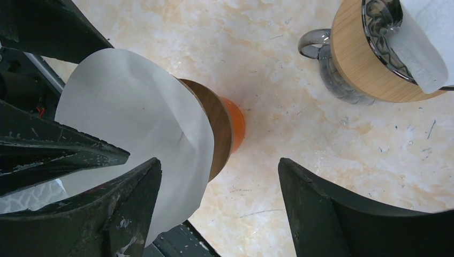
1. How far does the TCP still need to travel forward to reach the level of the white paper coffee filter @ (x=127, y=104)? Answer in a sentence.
Ignoring sideways offset, the white paper coffee filter @ (x=127, y=104) is ahead of the fingertips along the gripper's pointing direction by 2.4 centimeters.
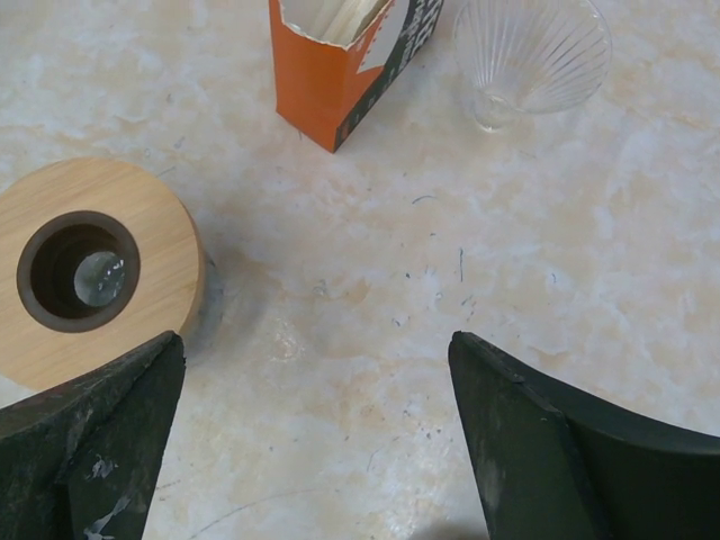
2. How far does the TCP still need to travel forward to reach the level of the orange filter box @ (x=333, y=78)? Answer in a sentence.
Ignoring sideways offset, the orange filter box @ (x=333, y=78) is ahead of the fingertips along the gripper's pointing direction by 17.1 centimeters.
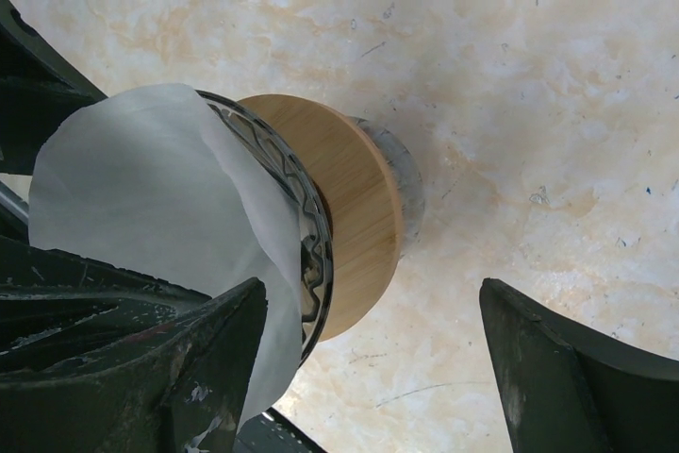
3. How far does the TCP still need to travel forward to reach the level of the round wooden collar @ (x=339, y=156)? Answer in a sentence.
Ignoring sideways offset, the round wooden collar @ (x=339, y=156) is ahead of the fingertips along the gripper's pointing direction by 5.8 centimeters.
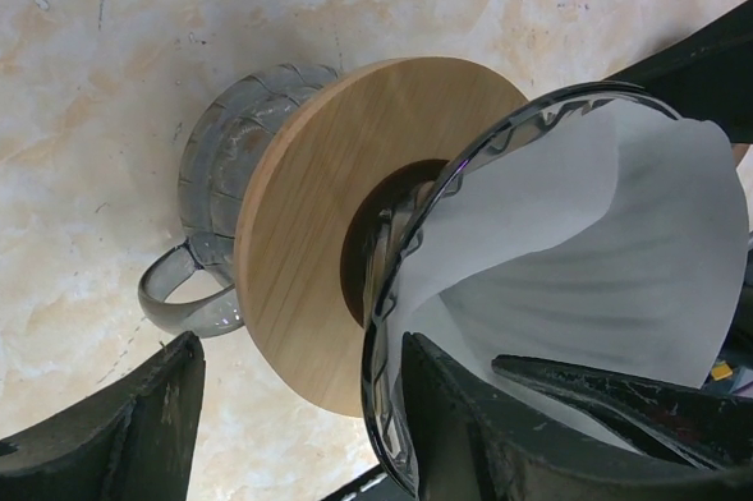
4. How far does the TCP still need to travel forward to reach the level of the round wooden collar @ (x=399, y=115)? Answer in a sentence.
Ignoring sideways offset, the round wooden collar @ (x=399, y=115) is ahead of the fingertips along the gripper's pointing direction by 5.8 centimeters.
